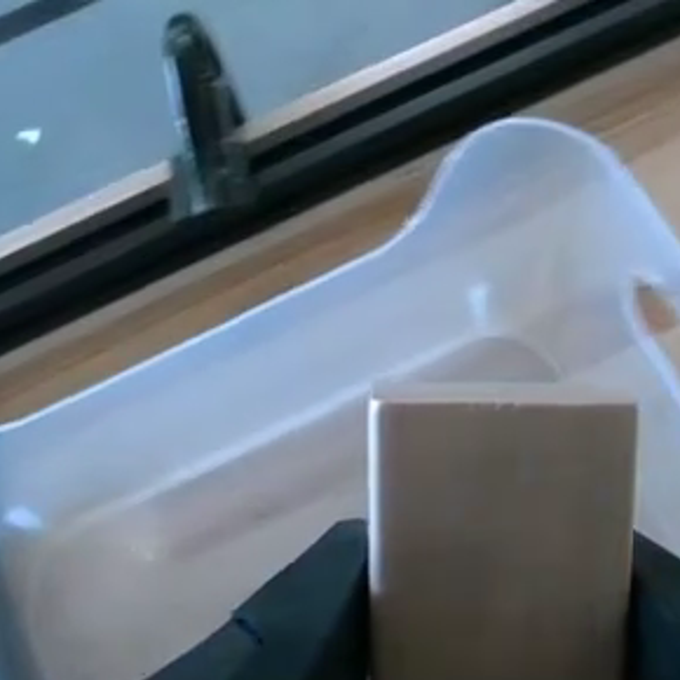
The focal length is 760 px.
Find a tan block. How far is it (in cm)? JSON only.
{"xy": [505, 596], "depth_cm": 8.3}
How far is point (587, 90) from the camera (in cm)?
26.5
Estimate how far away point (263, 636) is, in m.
0.071
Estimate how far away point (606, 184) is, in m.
0.253
